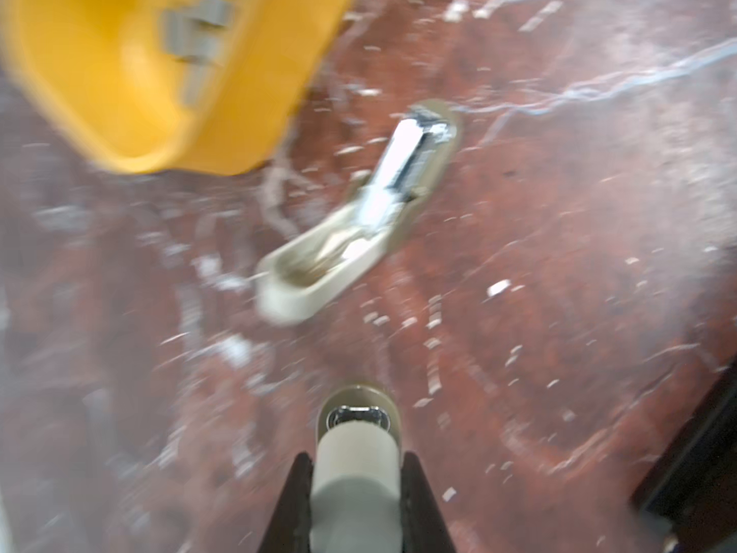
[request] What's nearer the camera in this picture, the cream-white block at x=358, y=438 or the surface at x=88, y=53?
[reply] The cream-white block at x=358, y=438, it seems.
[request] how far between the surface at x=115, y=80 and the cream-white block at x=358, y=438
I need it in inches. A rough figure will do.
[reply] Close to 10 in.
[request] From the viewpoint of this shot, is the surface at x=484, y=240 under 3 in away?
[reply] nope
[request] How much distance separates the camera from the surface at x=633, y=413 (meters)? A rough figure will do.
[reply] 0.14 m or so.
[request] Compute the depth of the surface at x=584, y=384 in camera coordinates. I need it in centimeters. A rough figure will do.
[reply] The camera is 15 cm from the surface at x=584, y=384.
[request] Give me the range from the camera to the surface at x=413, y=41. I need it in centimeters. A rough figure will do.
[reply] 16 cm, roughly.
